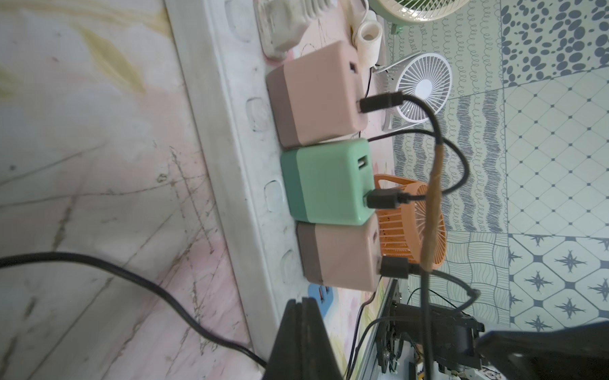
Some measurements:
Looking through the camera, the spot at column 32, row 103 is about 71 millimetres away.
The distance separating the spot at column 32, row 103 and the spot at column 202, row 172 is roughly 64 millimetres.
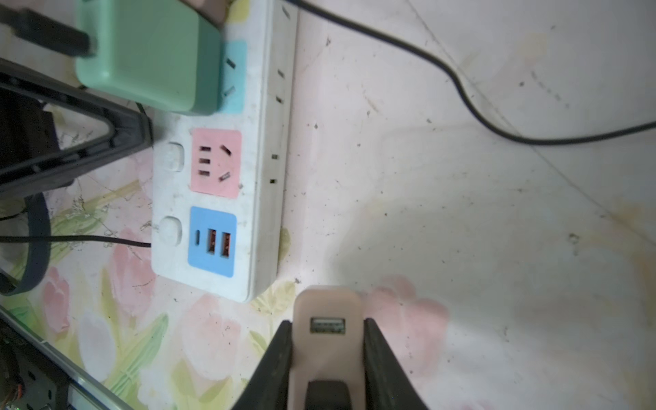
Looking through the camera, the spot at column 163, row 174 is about 143 millimetres away.
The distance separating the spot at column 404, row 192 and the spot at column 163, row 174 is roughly 145 millimetres.
